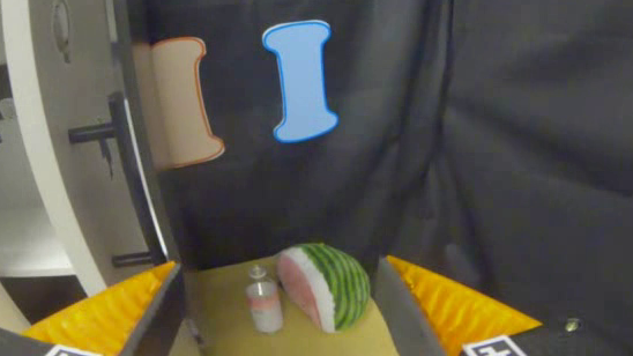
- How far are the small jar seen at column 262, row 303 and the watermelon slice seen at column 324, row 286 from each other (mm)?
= 154
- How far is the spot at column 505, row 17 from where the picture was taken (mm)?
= 679
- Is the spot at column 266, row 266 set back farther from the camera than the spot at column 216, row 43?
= Yes
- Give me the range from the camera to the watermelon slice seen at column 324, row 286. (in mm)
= 762
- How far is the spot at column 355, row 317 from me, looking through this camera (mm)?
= 823
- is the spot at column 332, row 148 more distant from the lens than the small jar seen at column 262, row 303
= Yes
